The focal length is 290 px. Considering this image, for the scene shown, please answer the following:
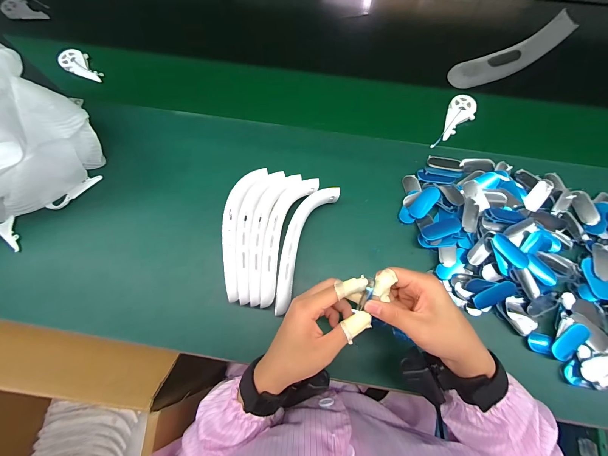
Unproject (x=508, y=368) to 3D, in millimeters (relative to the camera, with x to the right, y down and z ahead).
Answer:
(288, 198, 401)

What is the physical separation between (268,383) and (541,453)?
278 millimetres

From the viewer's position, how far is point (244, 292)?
382mm

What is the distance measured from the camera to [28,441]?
609mm

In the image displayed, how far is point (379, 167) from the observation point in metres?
0.470

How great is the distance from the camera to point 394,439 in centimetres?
28.3

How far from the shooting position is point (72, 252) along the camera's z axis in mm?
452

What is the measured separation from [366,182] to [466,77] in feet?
0.959

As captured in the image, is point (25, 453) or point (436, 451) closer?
point (436, 451)

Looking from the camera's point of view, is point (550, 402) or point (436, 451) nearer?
point (436, 451)

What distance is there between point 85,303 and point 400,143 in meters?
0.565

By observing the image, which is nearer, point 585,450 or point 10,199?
point 10,199

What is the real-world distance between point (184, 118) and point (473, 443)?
2.009 feet

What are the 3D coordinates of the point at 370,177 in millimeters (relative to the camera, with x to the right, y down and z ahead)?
(109, -82, 466)

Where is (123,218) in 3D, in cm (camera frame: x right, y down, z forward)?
(-29.4, -1.5, 46.3)

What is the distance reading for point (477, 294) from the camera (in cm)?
40.5

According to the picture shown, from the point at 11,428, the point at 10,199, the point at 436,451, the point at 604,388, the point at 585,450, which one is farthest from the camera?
the point at 11,428

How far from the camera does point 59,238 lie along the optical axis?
1.508ft

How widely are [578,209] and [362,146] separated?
34.9 centimetres

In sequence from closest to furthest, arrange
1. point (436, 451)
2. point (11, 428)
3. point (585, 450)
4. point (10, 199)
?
point (436, 451) → point (10, 199) → point (585, 450) → point (11, 428)

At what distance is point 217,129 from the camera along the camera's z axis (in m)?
0.493

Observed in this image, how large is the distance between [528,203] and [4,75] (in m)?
0.753

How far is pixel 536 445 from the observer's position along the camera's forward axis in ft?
0.926
